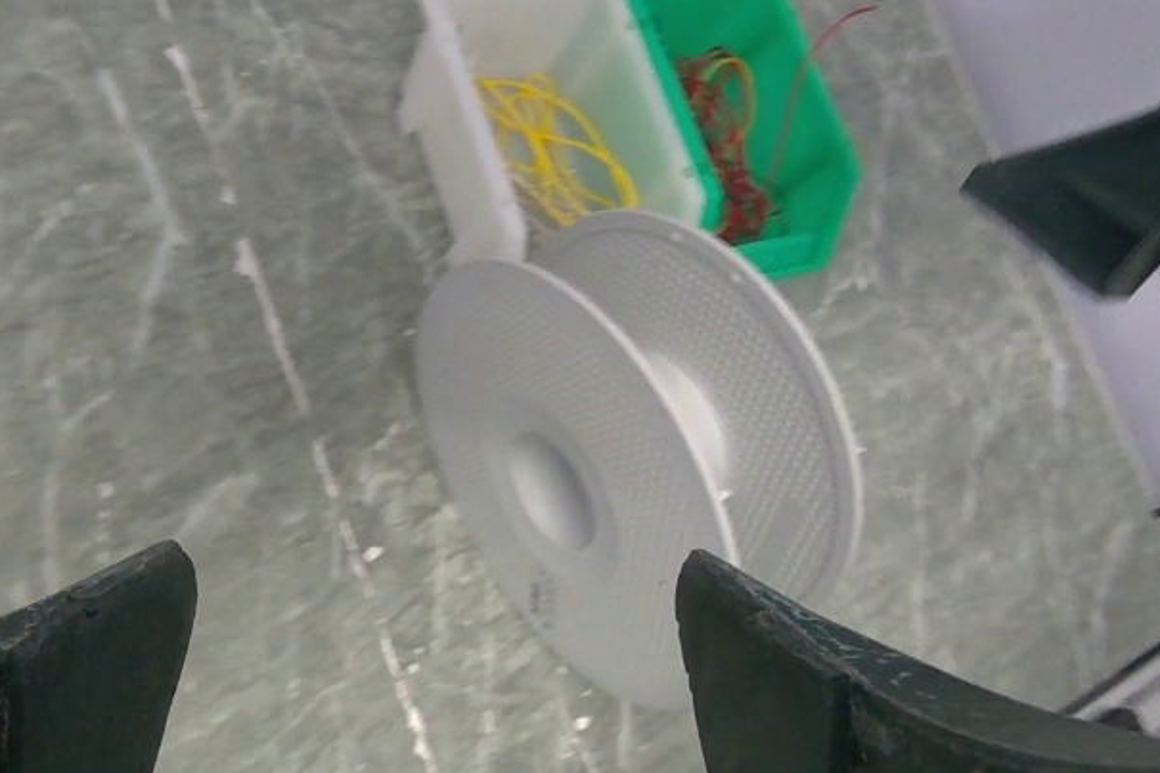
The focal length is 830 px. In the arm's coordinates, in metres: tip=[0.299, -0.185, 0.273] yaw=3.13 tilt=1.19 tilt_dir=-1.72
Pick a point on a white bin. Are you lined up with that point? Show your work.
White bin: pixel (494, 35)
Spot straight below the gripper: (262, 638)
Gap right in the image ~ 0.093 m
Gap up in the image ~ 0.328 m
Image right, in the arm's axes = (cos(yaw), sin(yaw)) = (cos(3.13), sin(3.13)) = (-1.000, 0.012)
Image up, in the arm's axes = (-sin(yaw), cos(yaw)) = (-0.012, -1.000)
Move = gap right * image right + gap up * image up = 0.093 * (-1.000, 0.012) + 0.328 * (-0.012, -1.000) = (-0.097, -0.327) m
New position = tip + move = (0.299, -0.185) + (-0.097, -0.327) = (0.202, -0.512) m
Length of the move = sqrt((-0.097)**2 + (-0.327)**2) = 0.341 m
Lined up (within 0.02 m)? 0.341 >= 0.02, so no
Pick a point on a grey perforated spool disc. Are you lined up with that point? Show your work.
Grey perforated spool disc: pixel (709, 320)
Spot straight below the gripper: (262, 638)
Gap right in the image ~ 0.138 m
Gap up in the image ~ 0.114 m
Image right, in the arm's axes = (cos(yaw), sin(yaw)) = (cos(3.13), sin(3.13)) = (-1.000, 0.012)
Image up, in the arm's axes = (-sin(yaw), cos(yaw)) = (-0.012, -1.000)
Move = gap right * image right + gap up * image up = 0.138 * (-1.000, 0.012) + 0.114 * (-0.012, -1.000) = (-0.139, -0.112) m
New position = tip + move = (0.299, -0.185) + (-0.139, -0.112) = (0.160, -0.297) m
Length of the move = sqrt((-0.139)**2 + (-0.112)**2) = 0.179 m
Lined up (within 0.02 m)? 0.179 >= 0.02, so no
